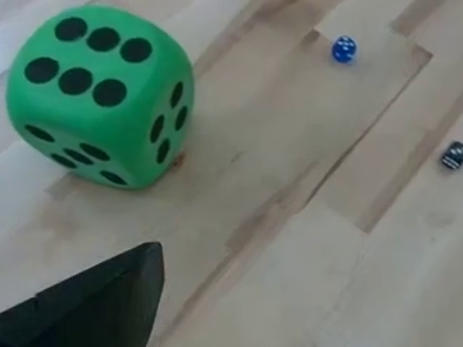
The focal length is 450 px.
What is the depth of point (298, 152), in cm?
30.7
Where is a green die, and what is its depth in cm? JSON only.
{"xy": [101, 80], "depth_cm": 22.5}
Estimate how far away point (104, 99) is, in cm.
22.0
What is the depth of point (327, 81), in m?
0.332
